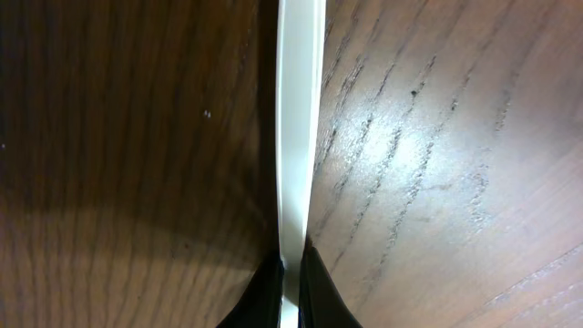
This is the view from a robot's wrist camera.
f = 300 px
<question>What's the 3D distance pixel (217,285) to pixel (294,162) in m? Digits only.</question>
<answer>0.055</answer>
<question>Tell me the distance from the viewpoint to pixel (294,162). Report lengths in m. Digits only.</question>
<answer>0.073</answer>
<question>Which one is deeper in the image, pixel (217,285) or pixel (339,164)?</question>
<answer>pixel (217,285)</answer>
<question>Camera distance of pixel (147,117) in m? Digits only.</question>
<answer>0.066</answer>
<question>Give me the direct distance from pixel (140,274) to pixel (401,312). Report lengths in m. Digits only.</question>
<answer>0.100</answer>
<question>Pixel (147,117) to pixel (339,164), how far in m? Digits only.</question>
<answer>0.047</answer>
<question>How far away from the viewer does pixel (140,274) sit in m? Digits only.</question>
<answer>0.093</answer>
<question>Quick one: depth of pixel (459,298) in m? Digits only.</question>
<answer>0.118</answer>
